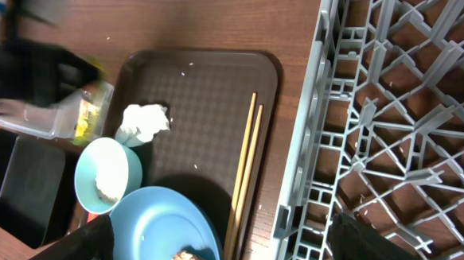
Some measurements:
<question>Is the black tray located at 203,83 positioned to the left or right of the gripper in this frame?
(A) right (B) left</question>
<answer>(B) left</answer>
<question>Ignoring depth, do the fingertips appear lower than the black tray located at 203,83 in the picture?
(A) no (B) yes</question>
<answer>(B) yes</answer>
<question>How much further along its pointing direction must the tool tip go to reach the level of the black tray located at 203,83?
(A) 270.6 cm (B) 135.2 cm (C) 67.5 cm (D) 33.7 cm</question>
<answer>(D) 33.7 cm</answer>
